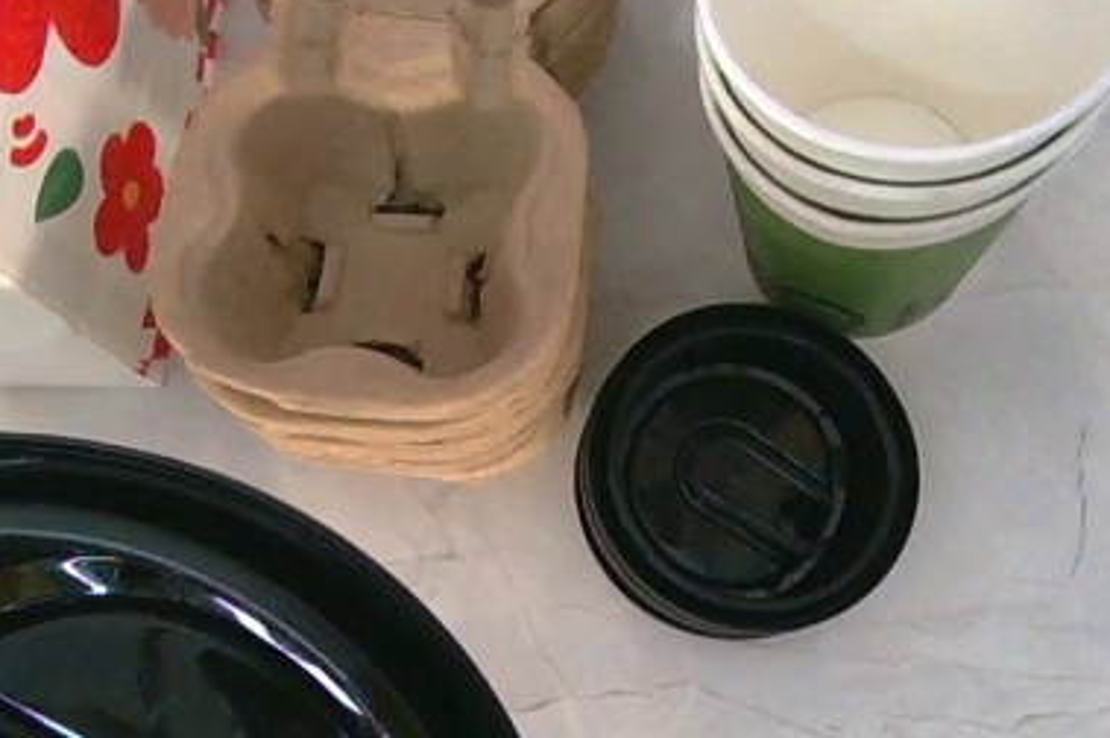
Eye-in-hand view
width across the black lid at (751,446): 9 centimeters.
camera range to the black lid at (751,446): 32 centimeters.
